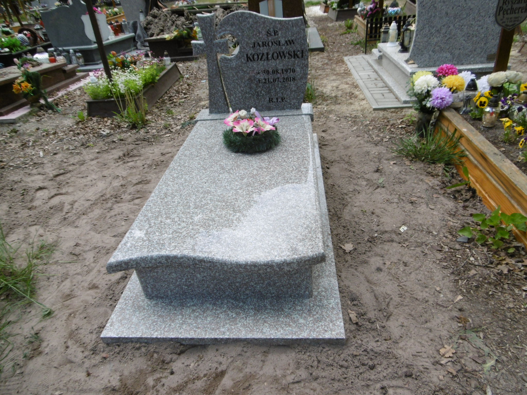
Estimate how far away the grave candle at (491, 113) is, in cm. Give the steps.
Edge pixels: (496, 94), (487, 127)
True span ≈ 23.2 cm
Span in pixels = sqrt((496 - 487)^2 + (127 - 94)^2) = 34 px
Focal length ≈ 370 px
Depth = focal length * true span / span in pixels = 370 * 23.2 / 34 = 252.5 cm
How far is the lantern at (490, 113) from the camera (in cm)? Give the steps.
Edge pixels: (495, 94), (487, 127)
True span ≈ 23.0 cm
Span in pixels = sqrt((495 - 487)^2 + (127 - 94)^2) = 34 px
Depth = focal length * true span / span in pixels = 370 * 23.0 / 34 = 250.3 cm
